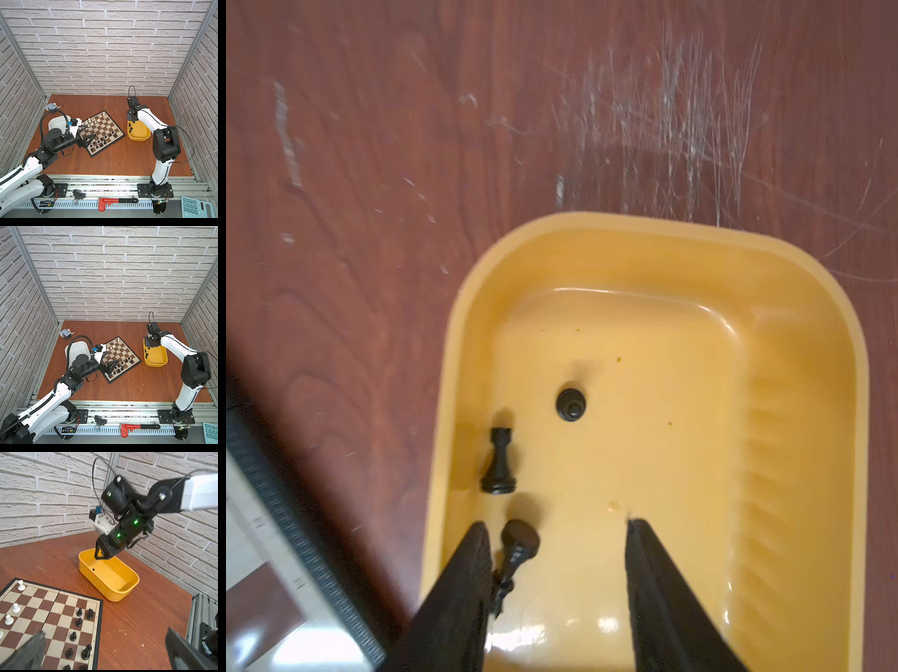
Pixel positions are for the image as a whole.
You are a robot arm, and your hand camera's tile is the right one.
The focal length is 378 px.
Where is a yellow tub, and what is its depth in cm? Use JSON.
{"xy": [799, 408], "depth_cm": 17.8}
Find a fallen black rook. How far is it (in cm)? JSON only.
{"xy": [500, 462], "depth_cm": 18.6}
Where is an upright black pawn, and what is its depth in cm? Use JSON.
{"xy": [571, 404], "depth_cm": 19.6}
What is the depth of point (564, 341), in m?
0.20
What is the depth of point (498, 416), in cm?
19.6
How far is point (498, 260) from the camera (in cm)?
13.9
